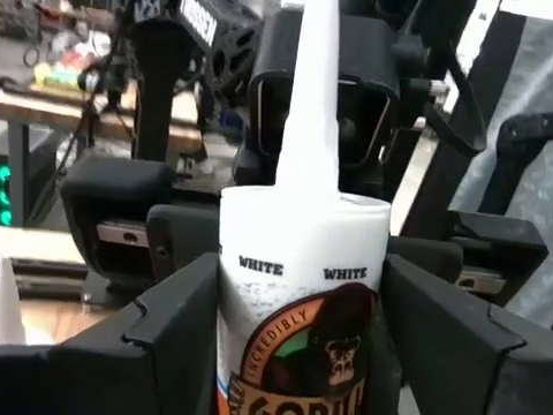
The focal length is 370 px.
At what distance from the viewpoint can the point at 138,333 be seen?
0.200 feet

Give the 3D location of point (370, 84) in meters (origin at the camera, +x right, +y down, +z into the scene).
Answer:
(0.031, -0.040, 0.122)

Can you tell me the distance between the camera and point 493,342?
6.0 cm

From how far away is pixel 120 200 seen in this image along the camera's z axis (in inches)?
5.13

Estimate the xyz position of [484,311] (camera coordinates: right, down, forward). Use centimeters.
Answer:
(4.0, 2.0, 7.2)

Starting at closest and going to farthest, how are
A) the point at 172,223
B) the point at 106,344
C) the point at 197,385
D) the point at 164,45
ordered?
the point at 106,344
the point at 197,385
the point at 172,223
the point at 164,45

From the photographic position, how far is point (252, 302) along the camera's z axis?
0.284 feet

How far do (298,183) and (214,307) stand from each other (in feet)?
0.125

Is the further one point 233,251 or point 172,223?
point 172,223

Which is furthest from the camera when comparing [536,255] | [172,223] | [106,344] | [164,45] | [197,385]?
[164,45]

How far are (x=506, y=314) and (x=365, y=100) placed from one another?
0.082 meters

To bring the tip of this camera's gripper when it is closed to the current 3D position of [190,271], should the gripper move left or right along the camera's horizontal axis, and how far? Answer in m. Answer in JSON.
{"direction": "left", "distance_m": 0.030}

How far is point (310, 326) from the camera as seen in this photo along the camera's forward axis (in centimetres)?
8.4

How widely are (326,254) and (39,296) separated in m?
0.540

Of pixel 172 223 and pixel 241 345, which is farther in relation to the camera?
pixel 172 223

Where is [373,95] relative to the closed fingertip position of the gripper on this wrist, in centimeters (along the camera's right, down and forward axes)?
(2.4, -5.8, 1.7)

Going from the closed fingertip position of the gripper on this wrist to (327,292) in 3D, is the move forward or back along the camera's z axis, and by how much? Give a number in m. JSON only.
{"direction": "back", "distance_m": 0.026}

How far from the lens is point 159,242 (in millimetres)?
123

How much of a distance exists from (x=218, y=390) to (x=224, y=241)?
4.3 centimetres

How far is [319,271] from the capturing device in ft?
0.273

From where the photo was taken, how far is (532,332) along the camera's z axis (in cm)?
6.4

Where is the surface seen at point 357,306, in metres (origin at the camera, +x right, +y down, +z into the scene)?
(0.019, 0.023, 0.087)

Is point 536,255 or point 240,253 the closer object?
point 240,253

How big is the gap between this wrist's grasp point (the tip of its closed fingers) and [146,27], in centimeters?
41.2

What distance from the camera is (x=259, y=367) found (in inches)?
3.43

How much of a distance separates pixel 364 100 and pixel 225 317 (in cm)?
8.5

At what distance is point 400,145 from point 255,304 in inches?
20.64
